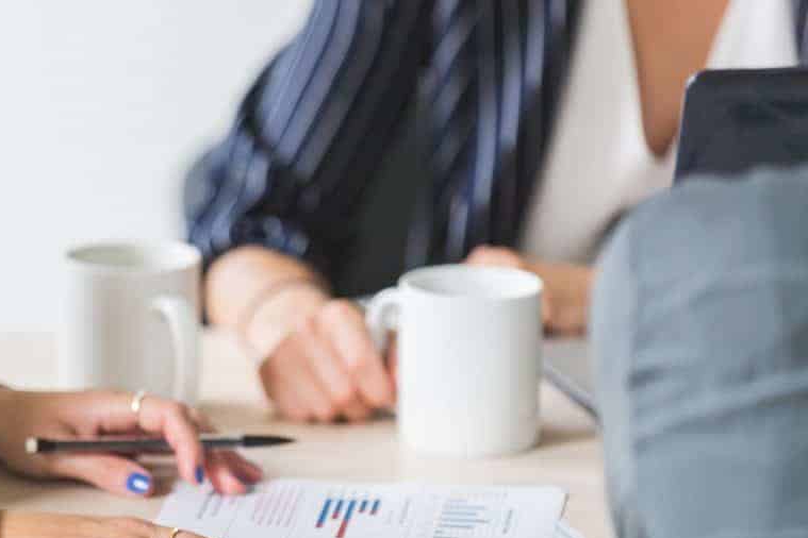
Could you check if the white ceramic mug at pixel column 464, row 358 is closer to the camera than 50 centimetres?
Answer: No.
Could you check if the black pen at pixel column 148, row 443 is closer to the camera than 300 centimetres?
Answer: Yes.
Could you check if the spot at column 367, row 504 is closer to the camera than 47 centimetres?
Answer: No.
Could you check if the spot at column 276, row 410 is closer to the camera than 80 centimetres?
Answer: No.
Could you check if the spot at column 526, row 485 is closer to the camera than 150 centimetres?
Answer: Yes.
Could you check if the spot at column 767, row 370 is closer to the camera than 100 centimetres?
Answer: Yes.
